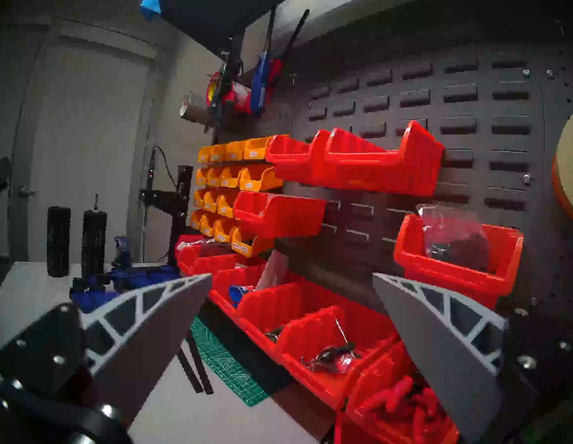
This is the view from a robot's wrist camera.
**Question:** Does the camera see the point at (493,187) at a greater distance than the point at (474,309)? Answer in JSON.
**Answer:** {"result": true}

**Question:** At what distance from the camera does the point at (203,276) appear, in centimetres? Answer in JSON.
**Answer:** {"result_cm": 10.3}

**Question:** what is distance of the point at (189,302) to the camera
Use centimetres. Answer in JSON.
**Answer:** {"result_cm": 9.1}

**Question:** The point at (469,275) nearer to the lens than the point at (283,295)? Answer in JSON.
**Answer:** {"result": true}

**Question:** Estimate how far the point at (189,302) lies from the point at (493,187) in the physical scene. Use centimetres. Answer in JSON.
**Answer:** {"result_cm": 37.8}

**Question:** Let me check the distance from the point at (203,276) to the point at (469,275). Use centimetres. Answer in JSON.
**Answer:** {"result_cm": 20.2}

